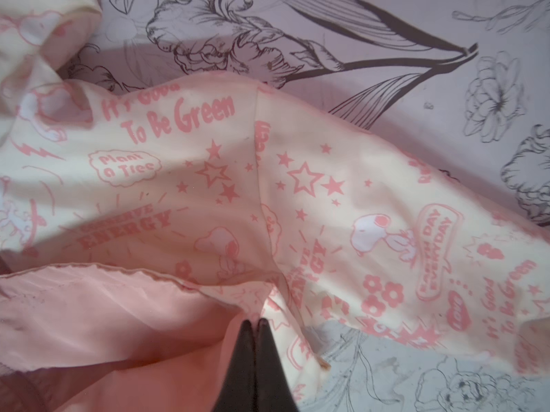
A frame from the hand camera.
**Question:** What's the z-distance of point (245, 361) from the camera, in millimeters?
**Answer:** About 72 millimeters.

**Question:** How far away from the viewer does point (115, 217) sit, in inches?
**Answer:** About 6.0 inches.

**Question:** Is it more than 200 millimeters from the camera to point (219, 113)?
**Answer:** No.

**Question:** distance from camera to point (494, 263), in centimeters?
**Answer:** About 21.8 centimeters.

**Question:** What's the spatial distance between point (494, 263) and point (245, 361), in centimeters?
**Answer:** About 24.4 centimeters.

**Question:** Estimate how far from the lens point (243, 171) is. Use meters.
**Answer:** About 0.165 meters.

